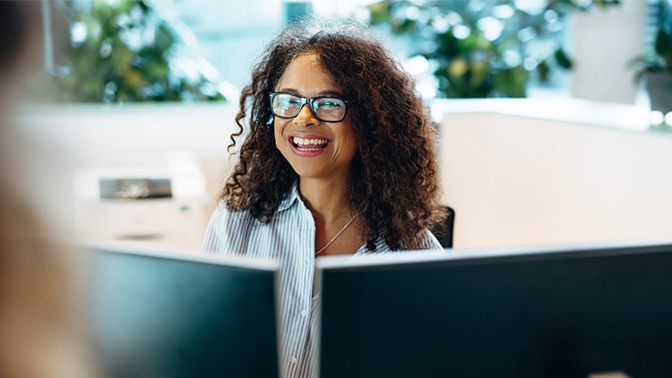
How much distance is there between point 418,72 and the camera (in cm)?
493

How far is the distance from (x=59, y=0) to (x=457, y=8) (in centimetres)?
257

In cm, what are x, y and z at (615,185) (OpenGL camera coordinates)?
(77, 1, -212)

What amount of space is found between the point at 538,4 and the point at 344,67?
4106mm

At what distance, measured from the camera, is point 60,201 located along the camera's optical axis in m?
0.53

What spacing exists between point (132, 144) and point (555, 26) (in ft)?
10.8

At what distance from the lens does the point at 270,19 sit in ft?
17.0

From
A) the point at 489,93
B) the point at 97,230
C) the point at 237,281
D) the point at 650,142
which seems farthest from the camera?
the point at 489,93

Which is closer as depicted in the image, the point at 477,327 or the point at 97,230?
the point at 477,327

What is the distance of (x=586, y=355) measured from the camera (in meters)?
0.84

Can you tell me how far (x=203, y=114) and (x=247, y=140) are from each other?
1.87 metres

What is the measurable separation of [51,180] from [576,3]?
5011 mm

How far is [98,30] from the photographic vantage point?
437 centimetres

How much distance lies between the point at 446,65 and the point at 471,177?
237 cm

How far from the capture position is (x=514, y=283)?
2.62 feet

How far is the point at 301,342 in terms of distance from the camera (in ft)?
4.51

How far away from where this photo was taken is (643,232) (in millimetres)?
2020

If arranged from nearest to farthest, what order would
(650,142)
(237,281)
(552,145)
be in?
(237,281), (650,142), (552,145)

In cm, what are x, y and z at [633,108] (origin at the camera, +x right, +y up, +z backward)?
(108, 29, -281)

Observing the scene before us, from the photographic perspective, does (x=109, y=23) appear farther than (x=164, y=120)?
Yes

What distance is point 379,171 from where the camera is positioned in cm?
159

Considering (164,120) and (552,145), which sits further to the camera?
(164,120)

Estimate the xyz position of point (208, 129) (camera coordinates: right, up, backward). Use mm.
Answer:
(-587, 274, -3547)
